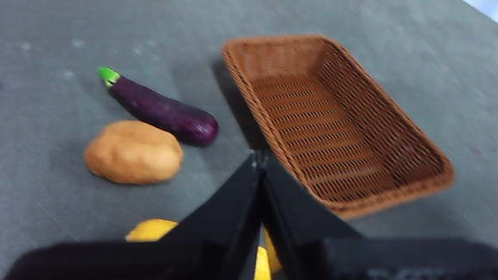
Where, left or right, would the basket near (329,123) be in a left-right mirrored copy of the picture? left
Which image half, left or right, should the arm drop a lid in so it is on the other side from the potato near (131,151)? right
